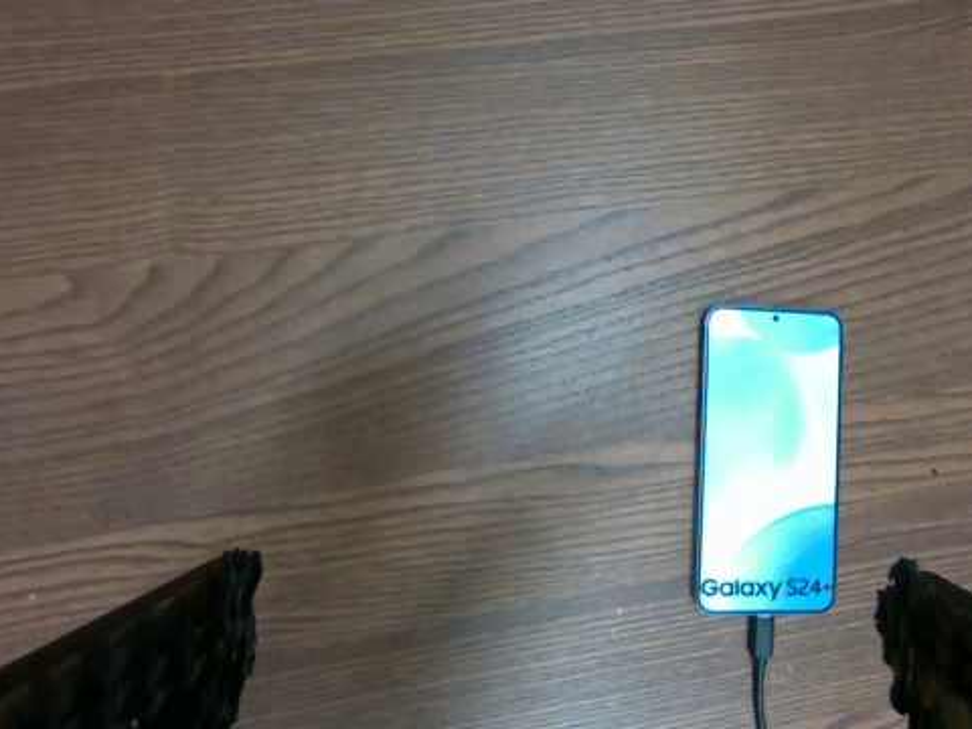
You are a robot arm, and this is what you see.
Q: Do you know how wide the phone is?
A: around 7.5 cm
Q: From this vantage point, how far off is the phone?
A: around 34.0 cm
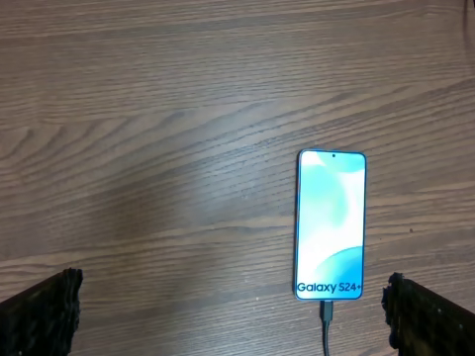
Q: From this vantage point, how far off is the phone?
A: around 33.9 cm
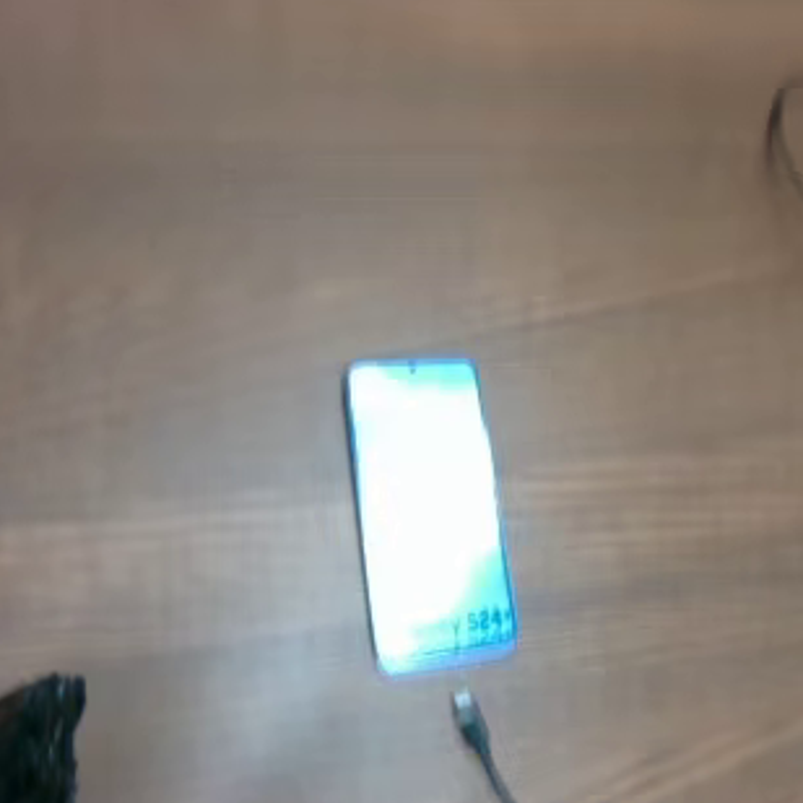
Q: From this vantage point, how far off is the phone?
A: around 45.9 cm
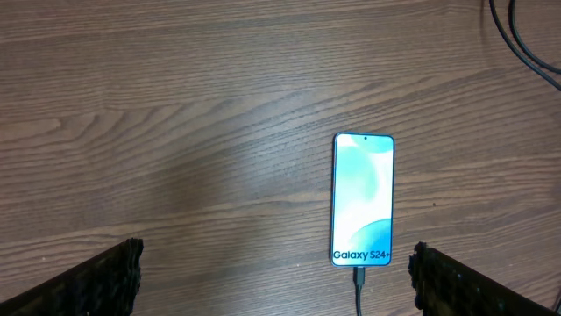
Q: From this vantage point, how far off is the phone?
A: around 34.0 cm
